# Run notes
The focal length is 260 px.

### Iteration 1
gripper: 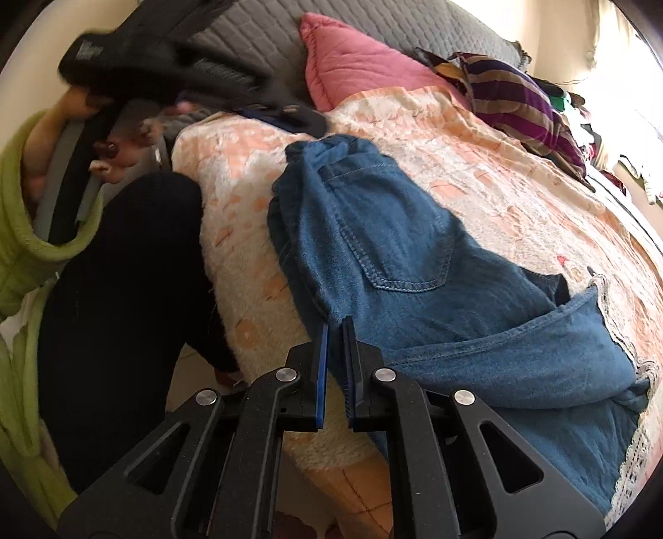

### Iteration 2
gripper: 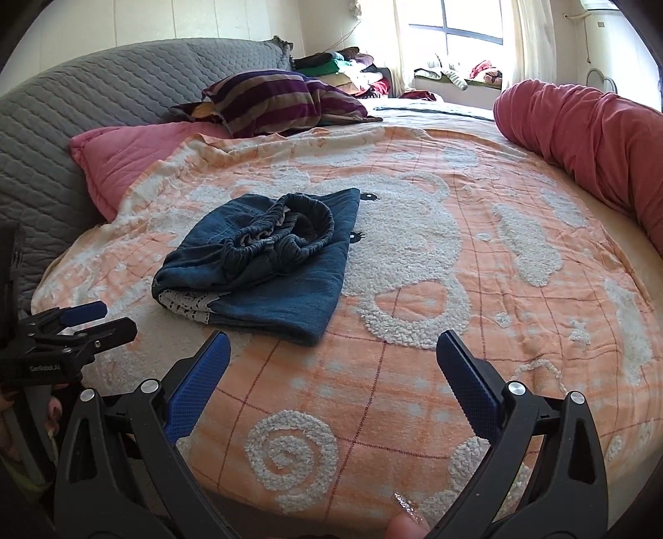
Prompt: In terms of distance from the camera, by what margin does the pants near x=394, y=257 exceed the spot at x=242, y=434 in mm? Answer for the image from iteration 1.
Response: ~118 millimetres

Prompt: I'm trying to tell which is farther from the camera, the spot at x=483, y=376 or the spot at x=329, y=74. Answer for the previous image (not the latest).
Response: the spot at x=329, y=74

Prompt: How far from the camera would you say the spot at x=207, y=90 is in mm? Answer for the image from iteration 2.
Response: ~657 millimetres

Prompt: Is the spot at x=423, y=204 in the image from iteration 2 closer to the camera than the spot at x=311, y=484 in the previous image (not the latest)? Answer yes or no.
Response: no

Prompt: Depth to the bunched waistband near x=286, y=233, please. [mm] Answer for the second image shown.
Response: ~234 millimetres

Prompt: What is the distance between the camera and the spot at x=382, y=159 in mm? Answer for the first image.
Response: ~211 millimetres

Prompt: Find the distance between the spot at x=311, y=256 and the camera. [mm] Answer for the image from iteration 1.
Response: ~159 millimetres

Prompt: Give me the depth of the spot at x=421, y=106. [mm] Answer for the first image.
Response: ~469 millimetres

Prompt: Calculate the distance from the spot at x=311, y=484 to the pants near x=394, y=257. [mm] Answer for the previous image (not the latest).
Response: ~168 millimetres

